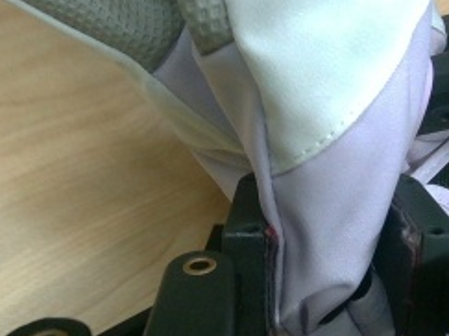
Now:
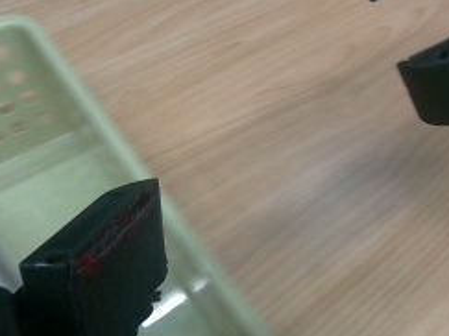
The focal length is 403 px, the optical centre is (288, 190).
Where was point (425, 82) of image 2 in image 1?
moved
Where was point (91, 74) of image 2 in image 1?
out of view
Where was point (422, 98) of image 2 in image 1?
moved
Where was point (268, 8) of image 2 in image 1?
out of view
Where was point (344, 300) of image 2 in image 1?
out of view
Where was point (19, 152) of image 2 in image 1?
out of view
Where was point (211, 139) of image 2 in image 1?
out of view
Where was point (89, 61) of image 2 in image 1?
out of view
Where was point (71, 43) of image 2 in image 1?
out of view
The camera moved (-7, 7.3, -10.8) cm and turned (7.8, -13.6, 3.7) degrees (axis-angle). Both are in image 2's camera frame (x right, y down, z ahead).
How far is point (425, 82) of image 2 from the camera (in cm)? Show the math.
Same point in image 1: it moved, so can't triangulate
Depth by eye ≈ 10.4 cm
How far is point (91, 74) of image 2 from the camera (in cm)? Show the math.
Same point in image 1: out of view, so can't triangulate
Depth by eye ≈ 30.8 cm
